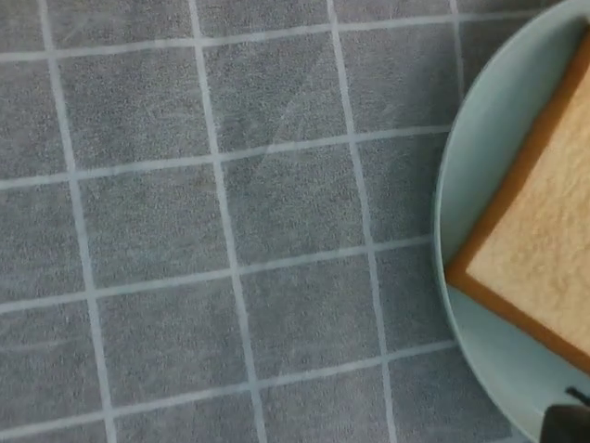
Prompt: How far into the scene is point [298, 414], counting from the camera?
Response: 0.275m

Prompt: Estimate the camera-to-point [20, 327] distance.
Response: 0.253m

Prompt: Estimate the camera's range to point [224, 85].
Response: 0.275m

